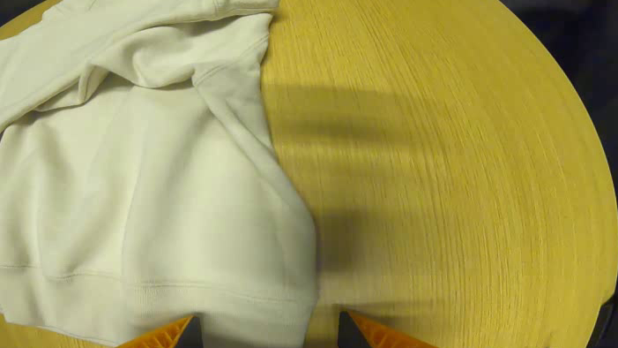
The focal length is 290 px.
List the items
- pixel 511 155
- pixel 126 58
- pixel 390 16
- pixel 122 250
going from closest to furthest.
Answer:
pixel 122 250 < pixel 126 58 < pixel 511 155 < pixel 390 16

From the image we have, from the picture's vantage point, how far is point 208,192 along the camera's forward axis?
0.506ft

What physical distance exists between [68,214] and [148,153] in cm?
7.5

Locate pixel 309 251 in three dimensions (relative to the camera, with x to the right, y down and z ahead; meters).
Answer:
(0.001, 0.046, 0.145)

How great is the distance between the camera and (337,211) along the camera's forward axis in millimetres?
165

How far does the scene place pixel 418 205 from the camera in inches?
6.69

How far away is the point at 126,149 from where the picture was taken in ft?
0.51

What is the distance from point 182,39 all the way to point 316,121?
13.4cm

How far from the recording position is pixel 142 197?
142mm

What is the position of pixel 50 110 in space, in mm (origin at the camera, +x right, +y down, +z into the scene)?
(-225, -71, 167)

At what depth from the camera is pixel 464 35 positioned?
247 mm

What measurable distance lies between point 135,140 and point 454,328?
0.827 feet

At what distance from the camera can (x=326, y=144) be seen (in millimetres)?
181

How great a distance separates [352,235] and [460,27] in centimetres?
29.6

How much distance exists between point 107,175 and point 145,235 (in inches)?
2.24

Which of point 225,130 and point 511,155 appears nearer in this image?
point 225,130

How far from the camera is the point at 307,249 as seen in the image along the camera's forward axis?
0.14 m

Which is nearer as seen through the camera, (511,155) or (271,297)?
(271,297)

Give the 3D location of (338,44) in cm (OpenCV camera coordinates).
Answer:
(2.9, -12.5, 21.8)

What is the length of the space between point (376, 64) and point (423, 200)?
0.13m

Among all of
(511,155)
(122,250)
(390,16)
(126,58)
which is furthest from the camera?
(390,16)

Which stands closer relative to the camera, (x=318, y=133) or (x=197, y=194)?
(x=197, y=194)

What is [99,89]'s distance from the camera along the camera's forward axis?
6.96 inches
